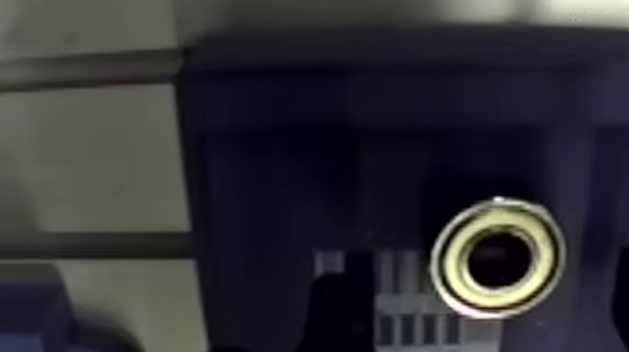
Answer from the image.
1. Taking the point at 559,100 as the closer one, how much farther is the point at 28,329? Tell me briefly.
Approximately 4.0 centimetres.
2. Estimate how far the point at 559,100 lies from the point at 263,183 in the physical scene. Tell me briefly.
The distance is about 7.5 centimetres.
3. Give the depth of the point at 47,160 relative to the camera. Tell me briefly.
Estimated at 19.1 centimetres.
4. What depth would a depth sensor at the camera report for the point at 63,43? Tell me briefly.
Looks like 17.6 centimetres.
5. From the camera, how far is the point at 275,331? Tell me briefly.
It's 20.1 centimetres away.
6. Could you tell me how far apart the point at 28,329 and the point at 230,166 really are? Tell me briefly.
I'd say 7.1 centimetres.
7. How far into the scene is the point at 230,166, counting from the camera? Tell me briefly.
Estimated at 18.1 centimetres.
